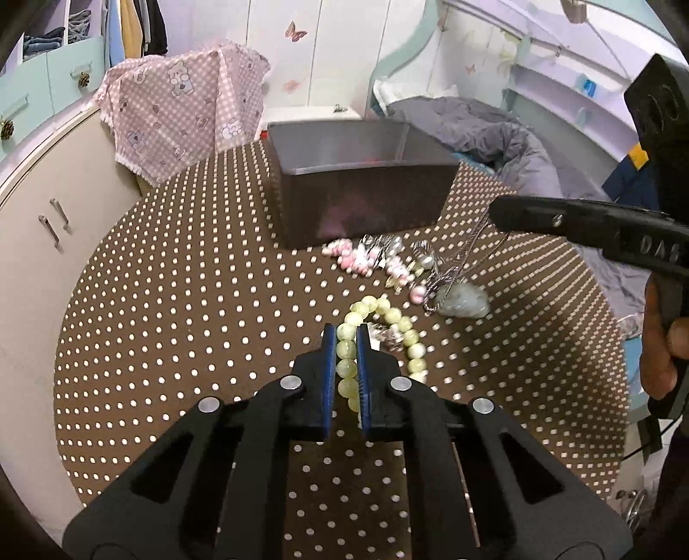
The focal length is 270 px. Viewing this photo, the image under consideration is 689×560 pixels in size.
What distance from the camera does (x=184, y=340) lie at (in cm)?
14.0

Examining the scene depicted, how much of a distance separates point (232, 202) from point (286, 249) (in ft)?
0.275

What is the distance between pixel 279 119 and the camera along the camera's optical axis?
1232 mm

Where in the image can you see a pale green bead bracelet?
[398,321]

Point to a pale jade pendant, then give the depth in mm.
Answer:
(465, 299), 178 mm

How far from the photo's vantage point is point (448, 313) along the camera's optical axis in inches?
6.84

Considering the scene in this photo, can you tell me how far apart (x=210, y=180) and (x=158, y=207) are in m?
0.065

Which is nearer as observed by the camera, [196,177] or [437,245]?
[437,245]

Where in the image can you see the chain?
(463, 258)

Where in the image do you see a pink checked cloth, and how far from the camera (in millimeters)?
[181,112], 669 millimeters

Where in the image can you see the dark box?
[361,194]

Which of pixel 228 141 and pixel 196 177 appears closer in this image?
pixel 196 177

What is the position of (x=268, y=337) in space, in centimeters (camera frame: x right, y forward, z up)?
(-4.6, 15.2, -4.3)

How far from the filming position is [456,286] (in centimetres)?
18.8

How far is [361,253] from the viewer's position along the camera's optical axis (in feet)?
0.637

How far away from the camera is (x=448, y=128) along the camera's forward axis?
1092 mm

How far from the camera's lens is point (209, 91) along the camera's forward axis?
2.135 feet

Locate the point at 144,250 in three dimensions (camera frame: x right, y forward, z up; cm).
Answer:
(-17.3, 18.1, 1.4)

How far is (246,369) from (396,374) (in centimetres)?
9.3

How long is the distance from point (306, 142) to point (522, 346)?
0.253m

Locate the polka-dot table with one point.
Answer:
(193, 301)

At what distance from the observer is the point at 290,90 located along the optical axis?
4.362 ft

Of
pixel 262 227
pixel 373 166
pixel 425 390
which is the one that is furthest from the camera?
pixel 262 227
